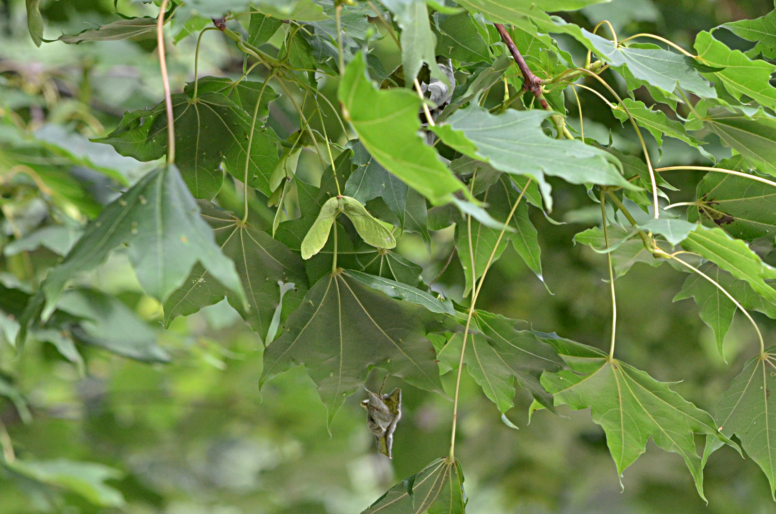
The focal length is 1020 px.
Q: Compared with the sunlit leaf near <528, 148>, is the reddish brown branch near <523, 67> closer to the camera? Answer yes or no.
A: No.
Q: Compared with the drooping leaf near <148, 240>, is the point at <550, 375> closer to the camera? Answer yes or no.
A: No.
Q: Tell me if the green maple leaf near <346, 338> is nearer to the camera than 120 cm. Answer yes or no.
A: Yes.
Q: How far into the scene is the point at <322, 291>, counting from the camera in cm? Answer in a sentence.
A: The point at <322, 291> appears at a camera distance of 63.9 cm.
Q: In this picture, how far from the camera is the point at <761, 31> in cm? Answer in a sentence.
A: Measured from the camera, the point at <761, 31> is 69.0 cm away.
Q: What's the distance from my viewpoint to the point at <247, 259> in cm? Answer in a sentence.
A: From the viewpoint of this photo, the point at <247, 259> is 64.8 cm away.
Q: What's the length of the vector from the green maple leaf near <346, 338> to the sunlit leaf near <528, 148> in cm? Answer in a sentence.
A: A string stretched from the green maple leaf near <346, 338> to the sunlit leaf near <528, 148> would measure 19.4 cm.
